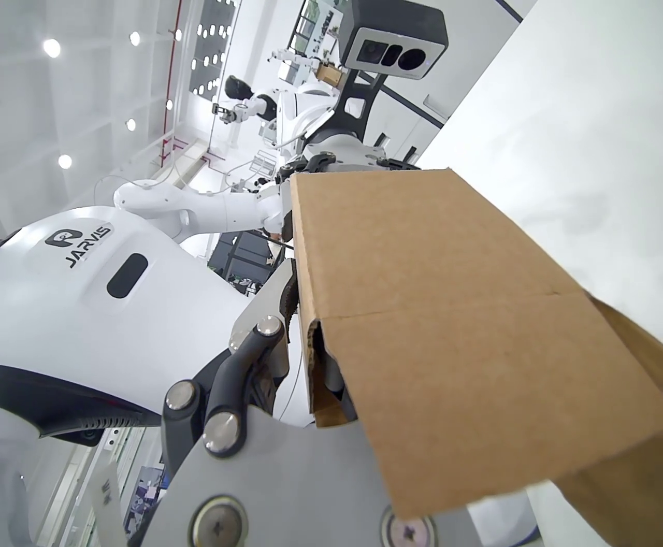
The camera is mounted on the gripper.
**What's the range from the camera to the cardboard at column 440, row 290 in centimetres?**
6.9

**Depth ordering question: the surface at column 518, row 445 in front of the surface at column 127, row 95 relative to the camera? Reply YES or NO.**
YES.

**I'd like the distance from the camera to the surface at column 362, row 335. (Unit: centimetres)**
6.0

**Give me the depth of the surface at column 75, row 185. (Unit: centimetres)**
389.0

**how far is it the cardboard at column 440, row 290 to the surface at column 127, row 95
(Unit: centimetres)**
638.9

**Estimate how far from the lens the surface at column 271, row 74 is. (Unit: centimetres)**
561.6

